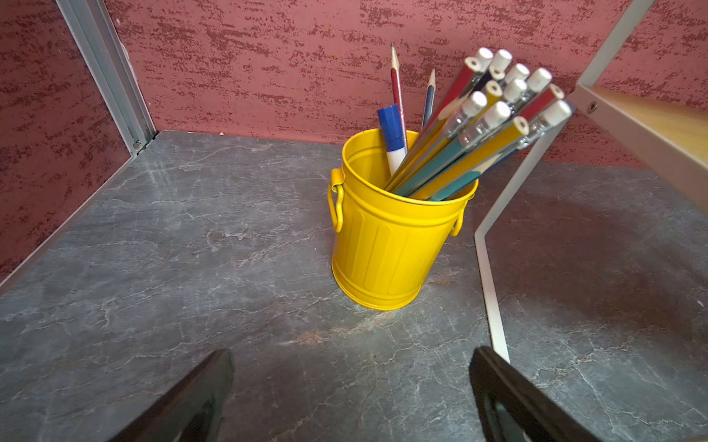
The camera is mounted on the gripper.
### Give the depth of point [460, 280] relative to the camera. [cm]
25.3 centimetres

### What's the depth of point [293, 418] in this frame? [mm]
160 millimetres

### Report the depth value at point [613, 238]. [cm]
33.6 centimetres

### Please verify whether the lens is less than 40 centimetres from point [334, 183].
yes

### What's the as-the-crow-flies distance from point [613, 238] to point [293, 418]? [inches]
17.3 inches

